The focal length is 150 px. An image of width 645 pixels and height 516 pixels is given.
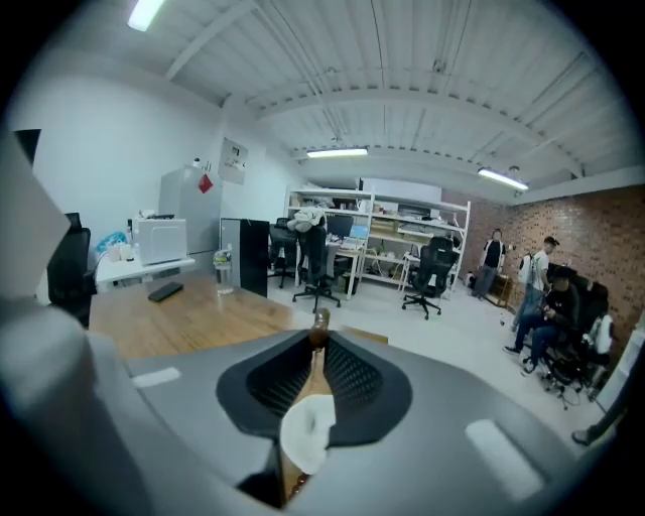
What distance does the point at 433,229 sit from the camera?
3001 millimetres

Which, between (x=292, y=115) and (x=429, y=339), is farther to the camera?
(x=292, y=115)

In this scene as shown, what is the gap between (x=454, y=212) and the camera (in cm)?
283.9

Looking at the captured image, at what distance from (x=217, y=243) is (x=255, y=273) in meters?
0.626

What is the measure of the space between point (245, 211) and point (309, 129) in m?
2.133

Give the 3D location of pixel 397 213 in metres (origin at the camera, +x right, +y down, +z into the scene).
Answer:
(1.659, -0.908, 3.094)

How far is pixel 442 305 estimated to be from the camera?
231.8cm

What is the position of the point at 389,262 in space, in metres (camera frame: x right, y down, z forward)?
(1.653, 0.204, 3.555)

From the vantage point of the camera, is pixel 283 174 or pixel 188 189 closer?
pixel 188 189

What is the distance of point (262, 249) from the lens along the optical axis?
178.3 centimetres

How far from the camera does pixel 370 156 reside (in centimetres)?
311.6

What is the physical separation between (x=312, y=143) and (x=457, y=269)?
13.910 feet

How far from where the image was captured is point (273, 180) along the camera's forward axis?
3.180m

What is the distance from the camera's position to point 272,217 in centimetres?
339.4

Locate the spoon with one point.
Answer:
[316, 379]

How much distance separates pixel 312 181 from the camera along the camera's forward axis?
14.884 feet

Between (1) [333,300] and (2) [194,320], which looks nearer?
(2) [194,320]

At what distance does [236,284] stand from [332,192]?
2817 mm
